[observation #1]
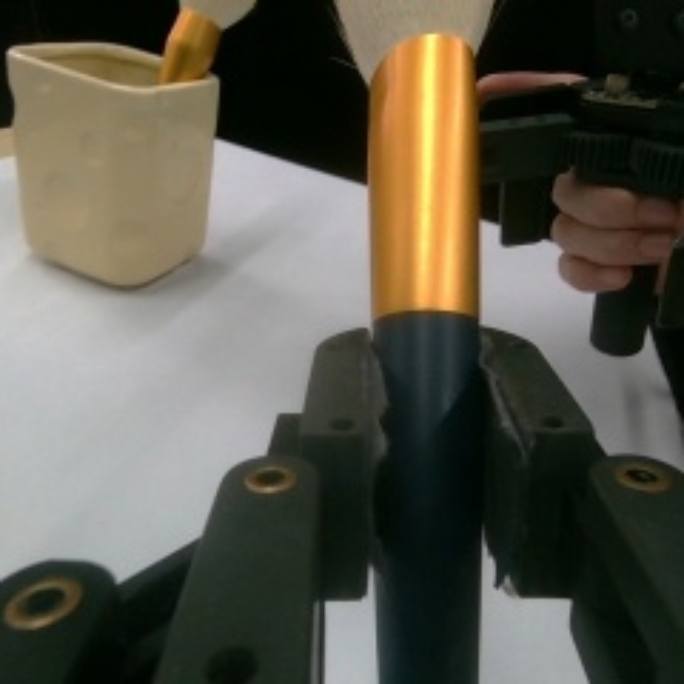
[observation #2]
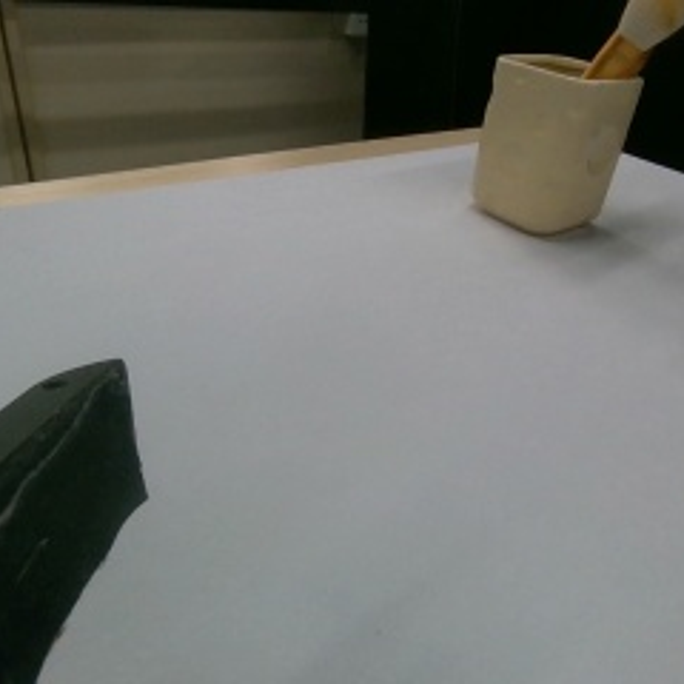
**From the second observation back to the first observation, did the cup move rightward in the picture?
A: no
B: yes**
A

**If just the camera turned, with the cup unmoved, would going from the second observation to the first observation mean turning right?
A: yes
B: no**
A

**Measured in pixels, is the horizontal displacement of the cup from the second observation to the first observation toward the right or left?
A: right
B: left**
B

